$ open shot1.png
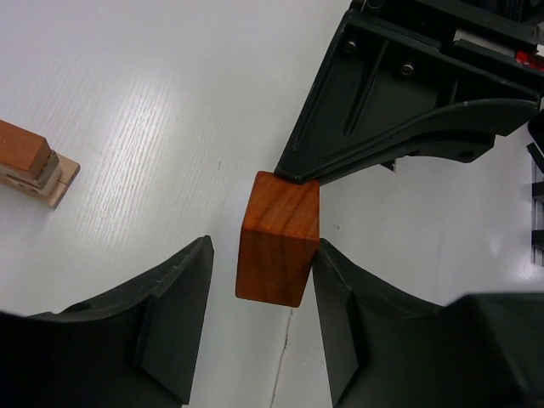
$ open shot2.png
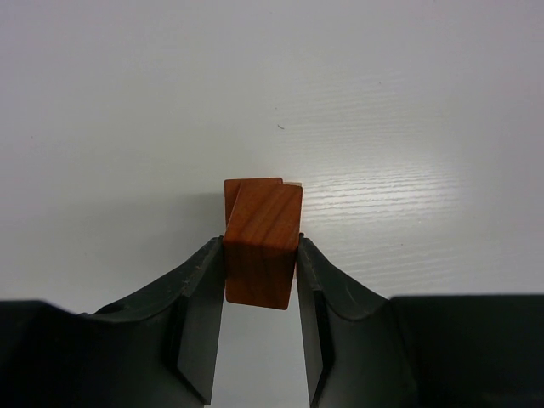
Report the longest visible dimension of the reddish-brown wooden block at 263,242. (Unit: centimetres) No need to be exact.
About 6 cm, I think.

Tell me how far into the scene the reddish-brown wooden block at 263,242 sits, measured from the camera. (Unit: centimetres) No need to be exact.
The depth is 13 cm.

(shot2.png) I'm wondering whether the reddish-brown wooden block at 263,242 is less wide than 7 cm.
Yes

